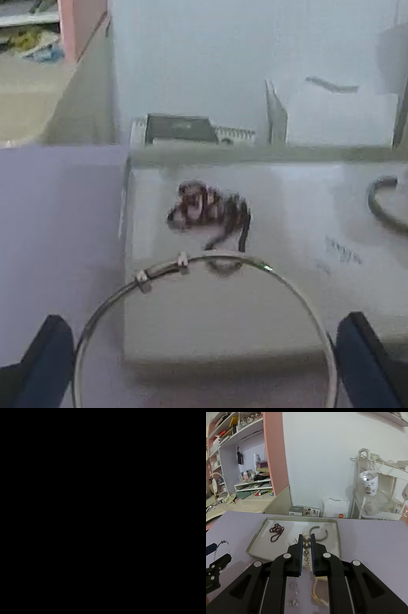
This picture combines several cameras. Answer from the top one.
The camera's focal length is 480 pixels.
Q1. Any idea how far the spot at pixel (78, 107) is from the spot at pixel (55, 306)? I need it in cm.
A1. 38.5

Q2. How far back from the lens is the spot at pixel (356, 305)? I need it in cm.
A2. 29.6

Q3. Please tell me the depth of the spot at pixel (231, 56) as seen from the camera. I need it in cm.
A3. 85.4

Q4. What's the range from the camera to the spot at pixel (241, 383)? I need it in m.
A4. 0.250

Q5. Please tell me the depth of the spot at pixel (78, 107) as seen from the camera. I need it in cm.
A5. 61.1

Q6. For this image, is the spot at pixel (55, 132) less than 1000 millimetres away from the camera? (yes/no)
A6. yes

